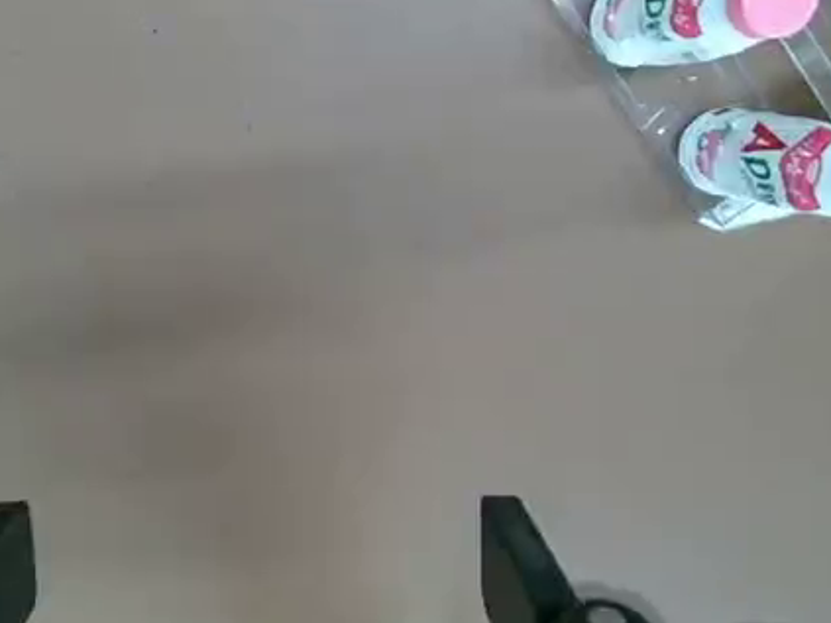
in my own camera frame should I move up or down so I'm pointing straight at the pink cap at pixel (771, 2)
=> up
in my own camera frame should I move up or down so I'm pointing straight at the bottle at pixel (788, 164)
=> up
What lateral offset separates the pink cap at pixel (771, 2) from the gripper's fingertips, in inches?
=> 9.5 to the right
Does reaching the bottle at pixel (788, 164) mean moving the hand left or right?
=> right
